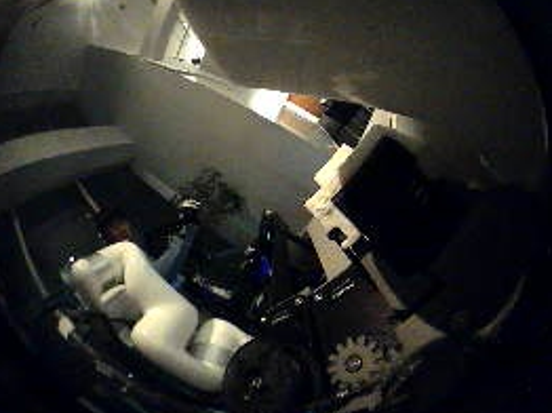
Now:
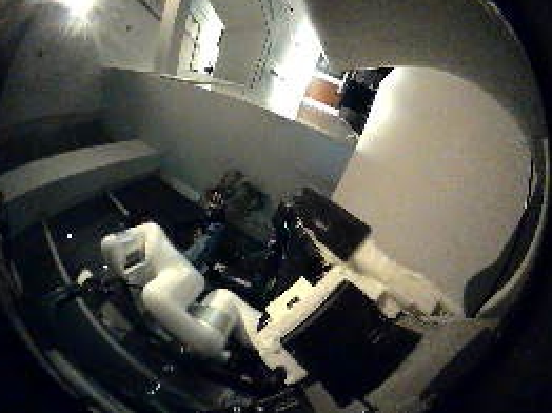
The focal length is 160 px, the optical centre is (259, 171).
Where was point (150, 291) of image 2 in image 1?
[143, 335]
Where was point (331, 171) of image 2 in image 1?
[308, 179]
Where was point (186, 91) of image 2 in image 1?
[170, 80]
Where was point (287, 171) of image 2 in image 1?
[266, 176]
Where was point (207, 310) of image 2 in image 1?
[208, 348]
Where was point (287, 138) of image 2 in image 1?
[270, 142]
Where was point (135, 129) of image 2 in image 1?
[112, 115]
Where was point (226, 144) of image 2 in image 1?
[205, 141]
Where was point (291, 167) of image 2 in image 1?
[271, 172]
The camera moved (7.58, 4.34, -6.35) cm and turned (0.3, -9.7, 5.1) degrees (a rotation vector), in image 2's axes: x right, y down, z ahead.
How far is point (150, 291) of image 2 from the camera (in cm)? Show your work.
Match in image 1: (143, 335)
Lens distortion: too large to triangulate
Depth ≈ 22.4 cm
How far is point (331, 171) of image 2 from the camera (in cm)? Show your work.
Match in image 1: (308, 179)
Lens distortion: small
Corrected for the turn = (308, 179) rotated by (-0.3, 9.7, -5.1) degrees = (340, 174)
Disparity in x = 340 - 331 = 9 px, too small to triangulate
Depth ≈ 185.2 cm
